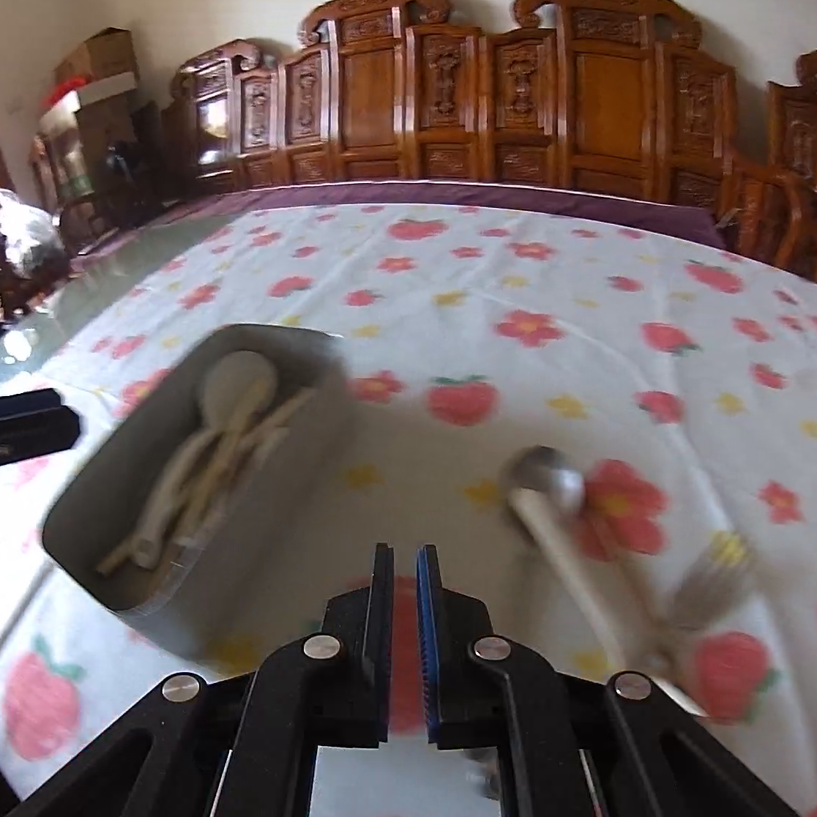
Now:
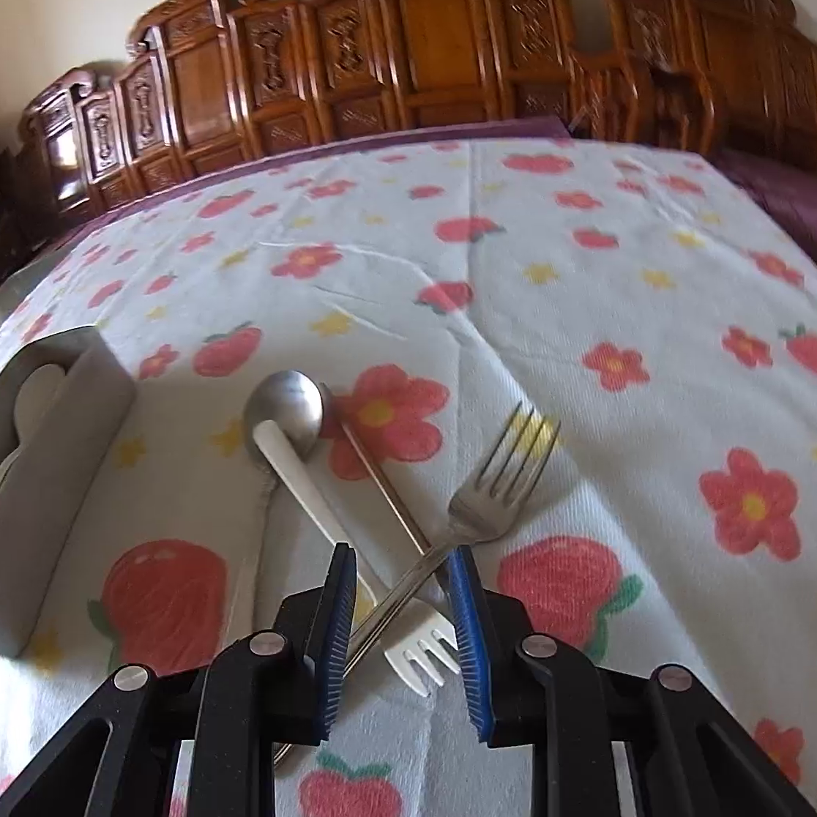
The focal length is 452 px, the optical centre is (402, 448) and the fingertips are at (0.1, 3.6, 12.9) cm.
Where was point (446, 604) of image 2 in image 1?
[662, 672]
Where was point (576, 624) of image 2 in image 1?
[738, 697]
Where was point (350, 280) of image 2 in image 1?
[575, 363]
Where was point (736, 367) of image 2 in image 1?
out of view
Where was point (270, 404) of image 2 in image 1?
[534, 476]
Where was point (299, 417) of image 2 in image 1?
[567, 498]
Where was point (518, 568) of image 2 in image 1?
[708, 651]
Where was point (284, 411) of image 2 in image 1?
[554, 488]
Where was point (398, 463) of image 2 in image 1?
[634, 553]
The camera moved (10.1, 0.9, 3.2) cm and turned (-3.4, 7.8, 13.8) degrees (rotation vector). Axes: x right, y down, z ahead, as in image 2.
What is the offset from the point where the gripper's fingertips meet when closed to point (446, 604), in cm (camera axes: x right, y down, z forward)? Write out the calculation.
Same point in image 1: (662, 672)
Lens distortion: too large to triangulate
Depth ≈ 15.3 cm
Right of the camera ≈ 1.6 cm
Down from the camera ≈ 5.5 cm
From the fingertips = (right, down, depth) − fingertips = (1.6, 5.5, 15.3) − (0.1, 3.6, 12.9) = (1.5, 1.9, 2.4) cm
Is that point where the fingertips would close? no
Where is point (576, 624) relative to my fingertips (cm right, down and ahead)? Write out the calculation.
Same point in image 1: (738, 697)
Lens distortion: too large to triangulate
Depth ≈ 14.0 cm
Right of the camera ≈ 6.0 cm
Down from the camera ≈ 6.1 cm
From the fingertips = (right, down, depth) − fingertips = (6.0, 6.1, 14.0) − (0.1, 3.6, 12.9) = (5.9, 2.5, 1.1) cm
Is that point where the fingertips would close? no
